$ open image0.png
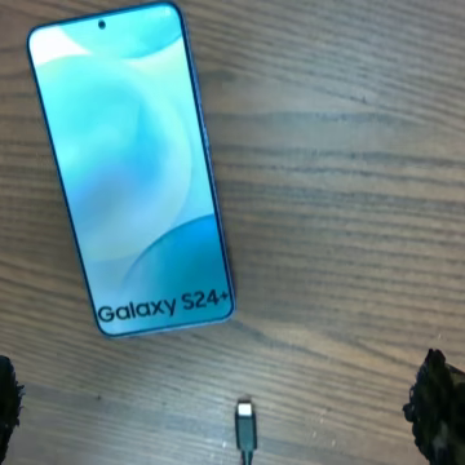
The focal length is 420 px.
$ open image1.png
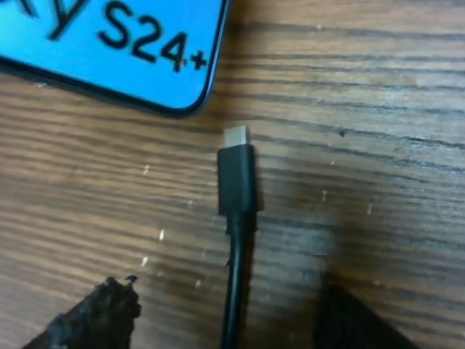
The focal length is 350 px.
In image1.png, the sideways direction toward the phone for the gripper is left.
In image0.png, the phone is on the left.
